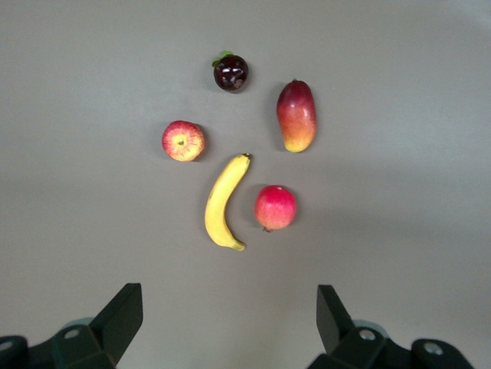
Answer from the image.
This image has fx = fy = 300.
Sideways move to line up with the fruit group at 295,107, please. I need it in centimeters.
Measured left/right from the fingertips, the fruit group at 295,107 sits 9.0 centimeters to the right.
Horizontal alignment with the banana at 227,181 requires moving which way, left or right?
To line up with the banana at 227,181, the gripper must shift left.
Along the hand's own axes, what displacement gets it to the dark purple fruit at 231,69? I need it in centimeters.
The fingertips will meet the dark purple fruit at 231,69 after a gripper-frame move of 1.8 centimeters to the left, 23.1 centimeters up and 35.7 centimeters forward.
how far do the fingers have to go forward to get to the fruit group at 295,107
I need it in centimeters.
The approach depth from the fingertips to the fruit group at 295,107 is about 35.0 centimeters.
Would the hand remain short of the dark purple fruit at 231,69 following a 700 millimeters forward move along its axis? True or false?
False.
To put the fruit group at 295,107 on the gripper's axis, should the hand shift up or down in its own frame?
To aim directly at the fruit group at 295,107, the end effector must shift, in its own frame, up.
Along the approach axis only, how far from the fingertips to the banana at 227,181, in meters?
Projected onto the approach axis, the distance from the fingertips to the banana at 227,181 comes to 0.387 meters.
